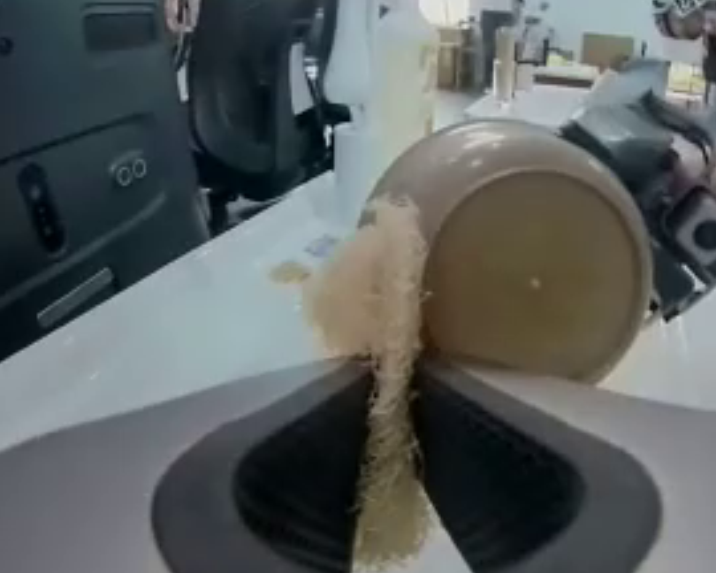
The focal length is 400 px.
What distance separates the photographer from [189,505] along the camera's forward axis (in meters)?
0.06

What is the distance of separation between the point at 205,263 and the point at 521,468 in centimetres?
32.9

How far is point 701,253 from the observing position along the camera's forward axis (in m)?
0.18

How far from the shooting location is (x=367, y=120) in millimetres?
394

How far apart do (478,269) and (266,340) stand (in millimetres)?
242

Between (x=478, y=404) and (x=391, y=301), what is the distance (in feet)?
0.11

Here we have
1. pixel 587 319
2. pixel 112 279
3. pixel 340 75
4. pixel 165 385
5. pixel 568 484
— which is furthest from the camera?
pixel 112 279

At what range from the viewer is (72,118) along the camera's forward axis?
0.33m

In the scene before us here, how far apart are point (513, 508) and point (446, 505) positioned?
0.096ft

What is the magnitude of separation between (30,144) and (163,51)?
215 mm

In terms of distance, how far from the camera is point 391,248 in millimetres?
107

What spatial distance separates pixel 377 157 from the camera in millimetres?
415

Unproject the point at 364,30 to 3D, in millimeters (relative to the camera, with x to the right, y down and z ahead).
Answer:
(2, -136, 185)

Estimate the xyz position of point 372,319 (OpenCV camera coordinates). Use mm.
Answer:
(4, 9, 109)

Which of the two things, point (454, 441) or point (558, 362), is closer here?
point (454, 441)

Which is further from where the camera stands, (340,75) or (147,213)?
(147,213)

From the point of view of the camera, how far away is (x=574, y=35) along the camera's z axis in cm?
353.8

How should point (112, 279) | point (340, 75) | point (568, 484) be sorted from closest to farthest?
point (568, 484), point (340, 75), point (112, 279)

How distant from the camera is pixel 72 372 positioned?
10.09 inches

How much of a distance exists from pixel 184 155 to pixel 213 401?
519 mm

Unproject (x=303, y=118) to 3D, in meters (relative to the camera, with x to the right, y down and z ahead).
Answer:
(-0.131, -0.380, 0.856)

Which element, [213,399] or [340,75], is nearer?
[213,399]

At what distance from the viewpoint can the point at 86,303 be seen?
407 millimetres
